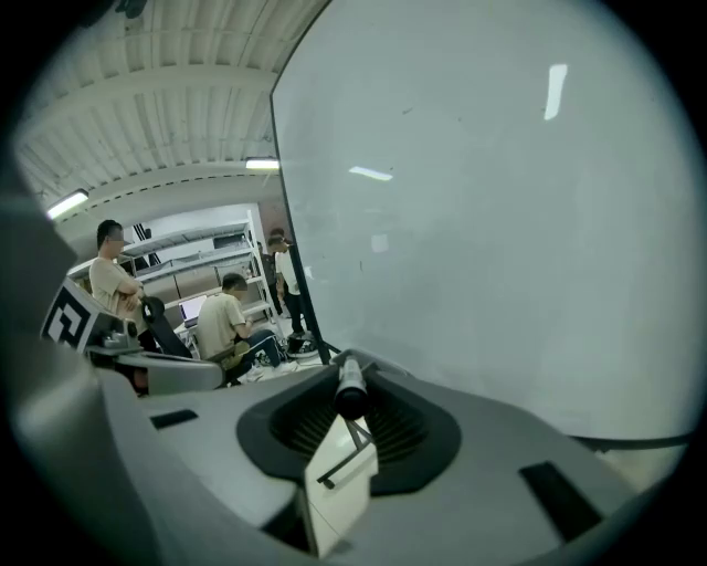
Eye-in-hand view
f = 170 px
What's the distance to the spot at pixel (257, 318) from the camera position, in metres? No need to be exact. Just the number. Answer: 3.14
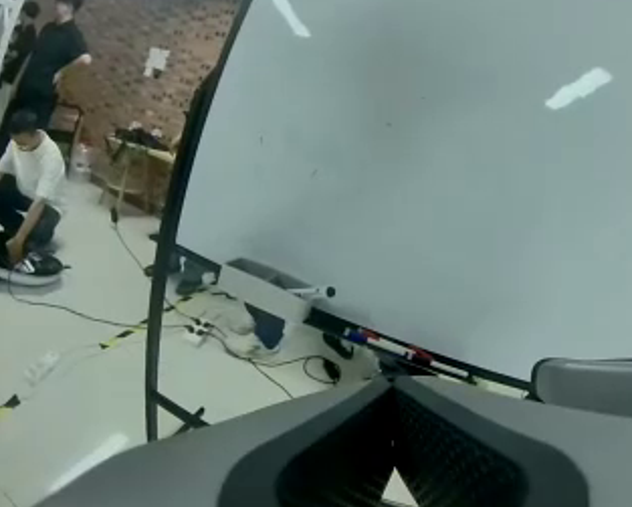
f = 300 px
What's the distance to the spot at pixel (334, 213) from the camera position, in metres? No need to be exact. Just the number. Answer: 0.53
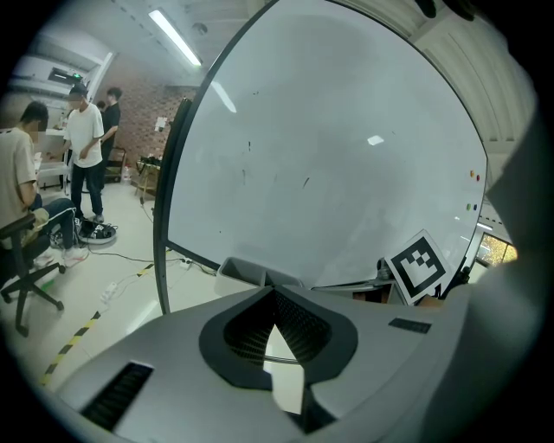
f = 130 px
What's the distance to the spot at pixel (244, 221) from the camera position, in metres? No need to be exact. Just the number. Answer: 0.25
